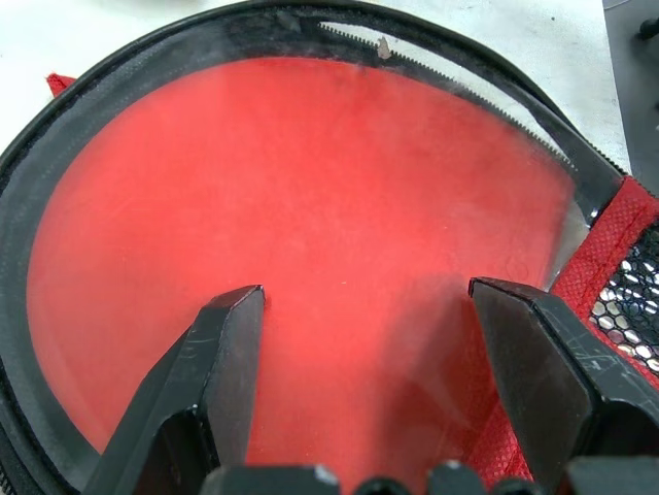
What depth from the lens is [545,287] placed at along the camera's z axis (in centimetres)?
11.3

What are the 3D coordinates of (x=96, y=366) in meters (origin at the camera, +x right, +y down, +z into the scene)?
(-0.056, 0.028, 0.098)

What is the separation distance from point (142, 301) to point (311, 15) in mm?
108

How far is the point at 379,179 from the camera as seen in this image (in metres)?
0.12

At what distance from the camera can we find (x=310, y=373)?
102 mm

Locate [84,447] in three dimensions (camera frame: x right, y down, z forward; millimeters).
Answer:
(-55, 44, 90)

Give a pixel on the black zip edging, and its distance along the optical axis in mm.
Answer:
(444, 77), 135 mm

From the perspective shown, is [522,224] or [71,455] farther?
[522,224]

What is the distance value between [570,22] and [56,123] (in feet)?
0.70

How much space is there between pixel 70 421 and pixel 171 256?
0.147 ft

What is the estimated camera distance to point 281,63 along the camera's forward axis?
138 millimetres

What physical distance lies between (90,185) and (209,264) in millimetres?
43

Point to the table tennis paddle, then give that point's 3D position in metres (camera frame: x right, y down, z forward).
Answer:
[310, 236], at (-0.005, -0.004, 0.116)

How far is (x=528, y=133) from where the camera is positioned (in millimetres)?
129

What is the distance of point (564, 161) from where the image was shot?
124 millimetres

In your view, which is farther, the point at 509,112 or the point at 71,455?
the point at 509,112

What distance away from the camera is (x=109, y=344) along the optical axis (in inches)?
3.96

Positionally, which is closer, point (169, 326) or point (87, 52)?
point (169, 326)

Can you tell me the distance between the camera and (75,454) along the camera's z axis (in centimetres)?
8.9
